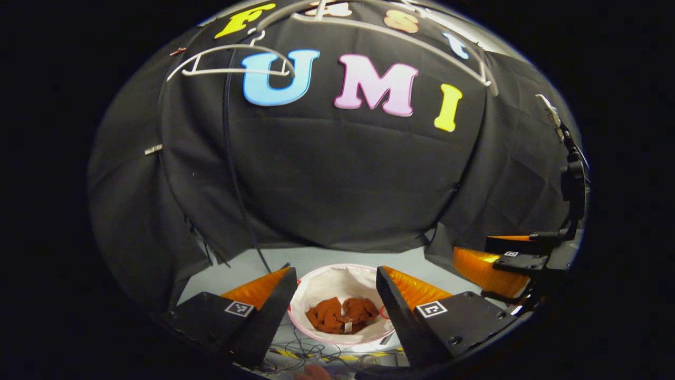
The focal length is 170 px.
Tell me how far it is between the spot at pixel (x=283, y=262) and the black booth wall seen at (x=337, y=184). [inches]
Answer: 28.4 inches
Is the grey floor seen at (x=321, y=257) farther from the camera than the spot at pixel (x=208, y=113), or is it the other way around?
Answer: the grey floor seen at (x=321, y=257)
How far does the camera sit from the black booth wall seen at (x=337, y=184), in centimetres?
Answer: 78.3 centimetres
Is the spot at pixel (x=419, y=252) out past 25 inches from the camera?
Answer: yes
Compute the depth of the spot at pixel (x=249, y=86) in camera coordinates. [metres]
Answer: 0.490 metres
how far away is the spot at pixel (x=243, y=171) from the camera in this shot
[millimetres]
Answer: 699 millimetres
